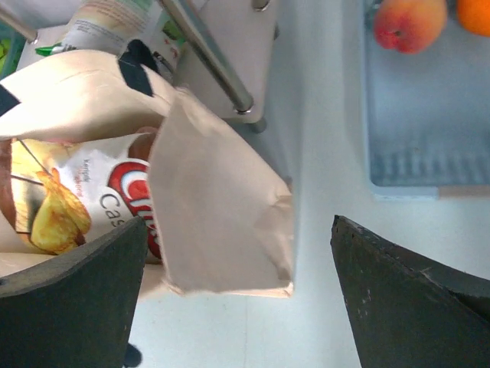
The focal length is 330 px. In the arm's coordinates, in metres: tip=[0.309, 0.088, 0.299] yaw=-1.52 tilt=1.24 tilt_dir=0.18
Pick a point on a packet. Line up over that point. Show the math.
Packet: at (66, 189)
Spot straight below the gripper: (322, 270)
Error right in the picture ≈ -0.203 m
Error up in the picture ≈ 0.064 m
Picture right, in the arm's axes = (cos(yaw), sin(yaw)) = (cos(-1.52), sin(-1.52)) = (0.051, -0.999)
Picture up, in the arm's axes = (-sin(yaw), cos(yaw)) = (0.999, 0.051)
Move = error right × picture right + error up × picture up = -0.203 × (0.051, -0.999) + 0.064 × (0.999, 0.051) = (0.054, 0.206) m
New position = tip + move = (0.309, 0.088) + (0.054, 0.206) = (0.363, 0.294) m
Length of the move = √(0.054² + 0.206²) = 0.213 m
Lined up already (within 0.02 m)? 0.213 ≥ 0.02, so no
